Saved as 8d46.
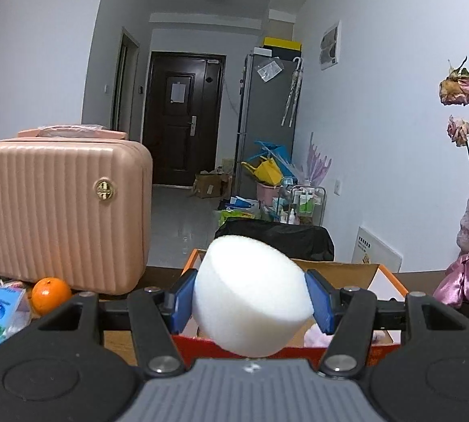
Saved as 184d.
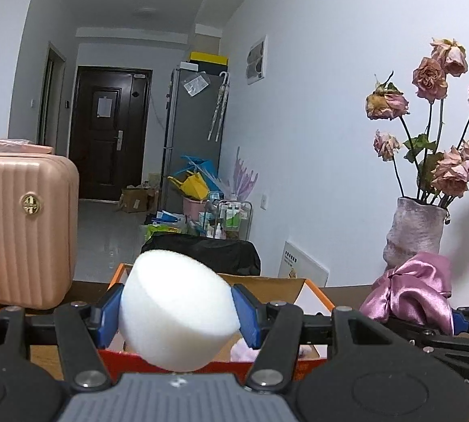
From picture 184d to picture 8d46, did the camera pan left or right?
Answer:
left
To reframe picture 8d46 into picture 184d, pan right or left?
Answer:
right
